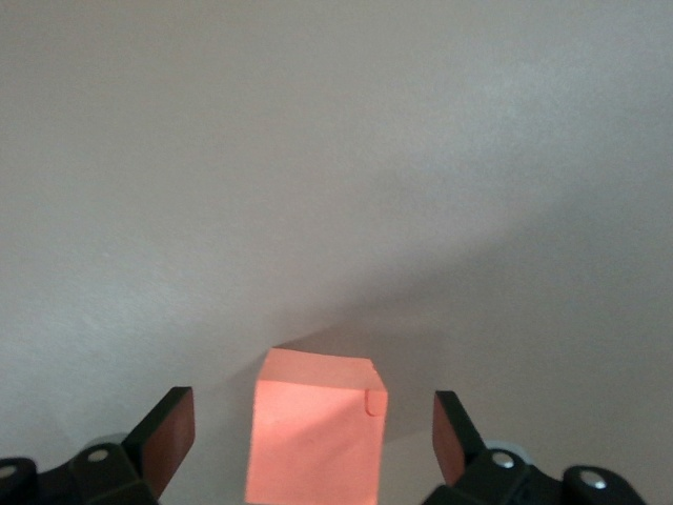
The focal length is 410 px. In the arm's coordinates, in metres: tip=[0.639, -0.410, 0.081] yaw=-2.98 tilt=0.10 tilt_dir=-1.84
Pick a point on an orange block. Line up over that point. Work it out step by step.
Orange block: at (319, 423)
Going straight down, the gripper lands at: (315, 390)
Offset right in the picture ≈ 0.002 m
Offset up in the picture ≈ -0.014 m
Picture right, in the arm's axes = (cos(yaw), sin(yaw)) = (cos(-2.98), sin(-2.98)) = (-0.987, -0.161)
Picture up, in the arm's axes = (-sin(yaw), cos(yaw)) = (0.161, -0.987)
Move = offset right * picture right + offset up * picture up = 0.002 * (-0.987, -0.161) + (-0.014) * (0.161, -0.987) = (-0.004, 0.013) m
Target = tip + move = (0.639, -0.410) + (-0.004, 0.013) = (0.635, -0.397) m
Length of the move = sqrt((-0.004)^2 + 0.013^2) = 0.014 m
Lined up before the move (within 0.02 m)? 0.014 < 0.02, so yes
